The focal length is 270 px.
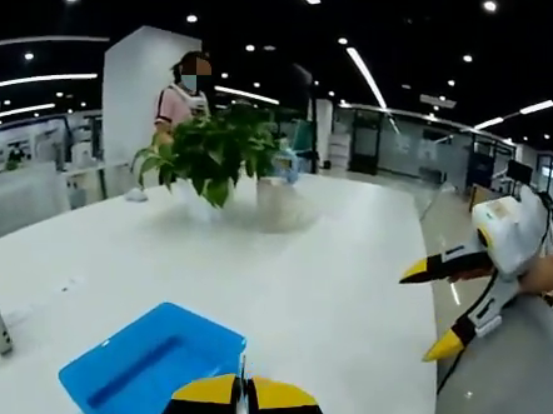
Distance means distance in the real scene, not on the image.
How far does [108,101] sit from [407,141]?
5.755 meters

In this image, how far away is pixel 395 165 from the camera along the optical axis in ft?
17.800

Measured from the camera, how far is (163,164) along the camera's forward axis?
64.4 cm

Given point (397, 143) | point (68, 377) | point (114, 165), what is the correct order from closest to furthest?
point (68, 377)
point (114, 165)
point (397, 143)

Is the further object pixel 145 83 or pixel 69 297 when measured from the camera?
pixel 145 83

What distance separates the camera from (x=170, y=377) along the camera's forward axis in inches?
9.04

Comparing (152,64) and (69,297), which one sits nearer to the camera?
(69,297)

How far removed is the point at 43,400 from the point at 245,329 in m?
0.289

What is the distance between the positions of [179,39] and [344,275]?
403.1 cm

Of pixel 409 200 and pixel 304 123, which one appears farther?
pixel 304 123

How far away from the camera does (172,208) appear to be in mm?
843

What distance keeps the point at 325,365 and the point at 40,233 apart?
87.2cm

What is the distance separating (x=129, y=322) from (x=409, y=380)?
391mm

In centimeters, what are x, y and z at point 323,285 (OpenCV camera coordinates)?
(8.6, 13.8, 45.2)

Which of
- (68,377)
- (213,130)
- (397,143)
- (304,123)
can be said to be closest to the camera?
(68,377)

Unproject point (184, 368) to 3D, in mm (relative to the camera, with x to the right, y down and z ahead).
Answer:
(-103, 183, 246)

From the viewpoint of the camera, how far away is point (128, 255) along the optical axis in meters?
0.500

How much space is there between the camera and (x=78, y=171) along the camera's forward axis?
225.8 cm

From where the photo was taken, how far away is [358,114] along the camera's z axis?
5.493 meters

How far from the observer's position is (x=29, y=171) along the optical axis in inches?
38.32

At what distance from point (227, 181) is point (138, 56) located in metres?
3.399

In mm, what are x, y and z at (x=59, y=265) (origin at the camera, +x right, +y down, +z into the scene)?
(-471, 111, 421)

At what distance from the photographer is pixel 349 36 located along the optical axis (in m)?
3.230
